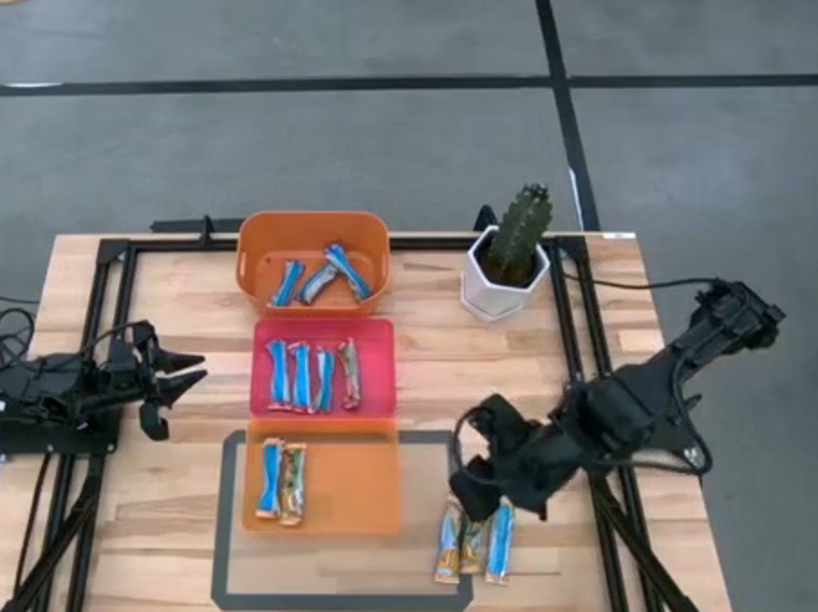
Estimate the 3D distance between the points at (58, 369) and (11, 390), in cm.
13.2
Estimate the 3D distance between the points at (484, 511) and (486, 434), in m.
0.087
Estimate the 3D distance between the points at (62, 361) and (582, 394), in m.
0.658
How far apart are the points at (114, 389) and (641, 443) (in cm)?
68.0
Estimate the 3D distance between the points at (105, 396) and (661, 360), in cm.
72.6
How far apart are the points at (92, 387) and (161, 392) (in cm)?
10.4
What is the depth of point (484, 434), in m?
0.673
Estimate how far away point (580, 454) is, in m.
0.588
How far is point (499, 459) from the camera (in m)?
0.693
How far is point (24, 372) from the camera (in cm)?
86.3
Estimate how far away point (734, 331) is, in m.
0.612
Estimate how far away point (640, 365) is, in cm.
59.5
